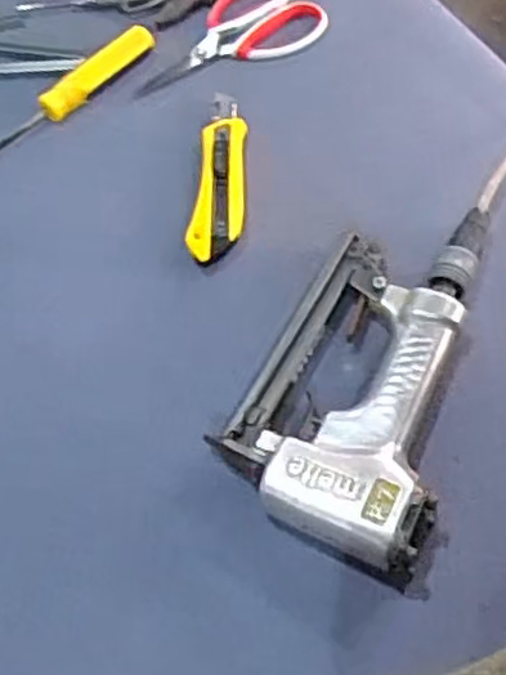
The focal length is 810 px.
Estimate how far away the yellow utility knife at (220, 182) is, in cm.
62.4
